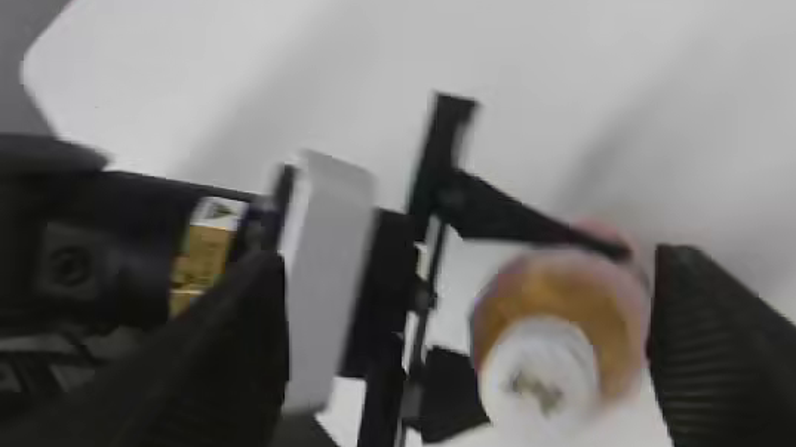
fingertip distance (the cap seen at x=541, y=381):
3.4 inches
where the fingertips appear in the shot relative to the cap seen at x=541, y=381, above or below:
above
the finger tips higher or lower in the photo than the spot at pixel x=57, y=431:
higher
